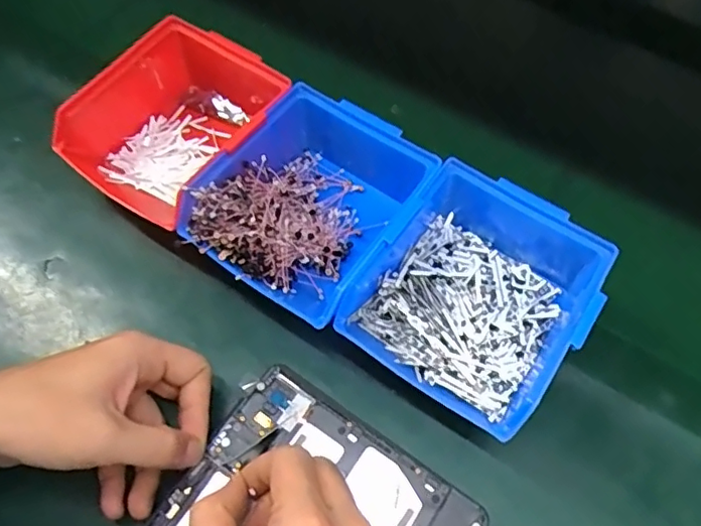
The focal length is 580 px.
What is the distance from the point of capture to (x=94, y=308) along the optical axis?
41.0cm

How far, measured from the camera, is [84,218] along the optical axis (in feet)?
1.398

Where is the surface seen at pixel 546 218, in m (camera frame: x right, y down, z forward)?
(0.122, -0.028, 0.362)

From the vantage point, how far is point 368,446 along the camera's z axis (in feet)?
1.109

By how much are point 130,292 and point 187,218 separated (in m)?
0.078

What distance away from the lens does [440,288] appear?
0.386m

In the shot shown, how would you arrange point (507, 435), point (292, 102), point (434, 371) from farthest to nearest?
point (292, 102) → point (434, 371) → point (507, 435)

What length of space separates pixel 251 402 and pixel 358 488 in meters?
0.080

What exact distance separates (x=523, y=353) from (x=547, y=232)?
95mm

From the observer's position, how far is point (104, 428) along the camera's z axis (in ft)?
0.936

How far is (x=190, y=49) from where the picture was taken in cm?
45.7

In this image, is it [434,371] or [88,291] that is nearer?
[434,371]

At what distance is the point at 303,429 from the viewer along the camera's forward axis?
34.1 cm

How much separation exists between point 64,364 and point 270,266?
13.1 centimetres

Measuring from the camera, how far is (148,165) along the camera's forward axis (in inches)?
17.49

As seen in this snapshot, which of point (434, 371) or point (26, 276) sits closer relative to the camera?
point (434, 371)

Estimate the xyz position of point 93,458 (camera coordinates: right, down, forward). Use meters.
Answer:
(-0.127, 0.097, 0.287)

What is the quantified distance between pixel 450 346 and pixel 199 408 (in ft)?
0.511

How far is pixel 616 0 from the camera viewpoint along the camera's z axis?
140.3 cm

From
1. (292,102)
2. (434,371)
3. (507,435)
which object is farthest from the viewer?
(292,102)

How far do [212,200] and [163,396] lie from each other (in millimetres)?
126

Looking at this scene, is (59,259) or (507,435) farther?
(59,259)

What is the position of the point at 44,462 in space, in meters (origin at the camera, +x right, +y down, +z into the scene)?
(-0.152, 0.099, 0.288)
